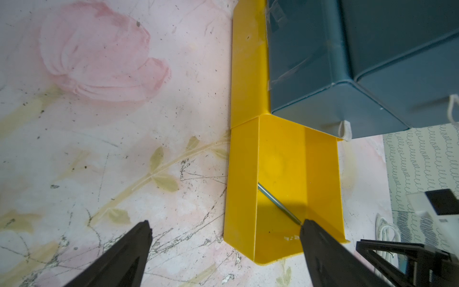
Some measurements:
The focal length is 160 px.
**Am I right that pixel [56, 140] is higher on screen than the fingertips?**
yes

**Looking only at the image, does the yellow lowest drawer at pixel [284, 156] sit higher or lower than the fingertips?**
higher

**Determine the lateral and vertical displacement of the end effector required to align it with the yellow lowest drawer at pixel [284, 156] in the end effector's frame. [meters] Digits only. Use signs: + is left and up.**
-0.10, -0.07

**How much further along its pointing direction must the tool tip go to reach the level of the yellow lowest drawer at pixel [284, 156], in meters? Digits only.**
0.18

